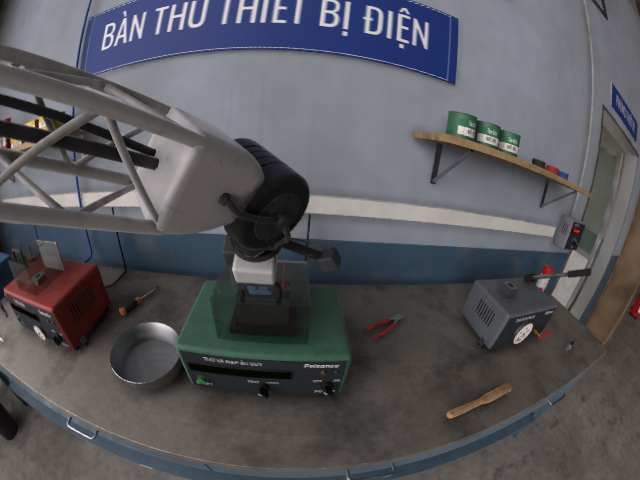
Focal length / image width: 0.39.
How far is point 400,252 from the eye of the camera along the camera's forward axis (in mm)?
989

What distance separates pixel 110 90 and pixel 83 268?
0.811m

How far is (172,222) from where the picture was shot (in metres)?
0.152

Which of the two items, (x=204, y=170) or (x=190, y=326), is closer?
(x=204, y=170)

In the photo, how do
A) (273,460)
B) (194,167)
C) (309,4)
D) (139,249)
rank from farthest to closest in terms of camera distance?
1. (139,249)
2. (309,4)
3. (273,460)
4. (194,167)

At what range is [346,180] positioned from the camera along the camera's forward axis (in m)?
0.846

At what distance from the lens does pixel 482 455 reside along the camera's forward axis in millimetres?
861

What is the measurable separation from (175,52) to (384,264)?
1.139 metres

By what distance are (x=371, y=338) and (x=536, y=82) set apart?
1355 mm

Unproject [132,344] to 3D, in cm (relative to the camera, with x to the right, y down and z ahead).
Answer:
(-55.6, 31.0, 54.9)

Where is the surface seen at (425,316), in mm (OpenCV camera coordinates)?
(397, 288, 853)

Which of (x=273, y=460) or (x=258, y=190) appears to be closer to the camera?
(x=258, y=190)

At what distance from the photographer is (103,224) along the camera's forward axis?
0.111 metres

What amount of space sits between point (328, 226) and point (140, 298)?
751 millimetres

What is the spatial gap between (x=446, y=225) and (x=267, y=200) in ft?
3.101

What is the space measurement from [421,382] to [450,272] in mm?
635

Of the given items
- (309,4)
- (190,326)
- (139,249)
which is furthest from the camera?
(139,249)

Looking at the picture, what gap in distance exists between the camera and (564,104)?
2.370 ft

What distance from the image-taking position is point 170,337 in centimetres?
60.2

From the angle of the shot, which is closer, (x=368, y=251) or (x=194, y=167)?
(x=194, y=167)

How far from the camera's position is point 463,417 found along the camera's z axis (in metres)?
0.462

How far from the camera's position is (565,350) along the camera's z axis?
24.15 inches

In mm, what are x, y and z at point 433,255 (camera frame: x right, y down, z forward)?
(495, 68, 1012)
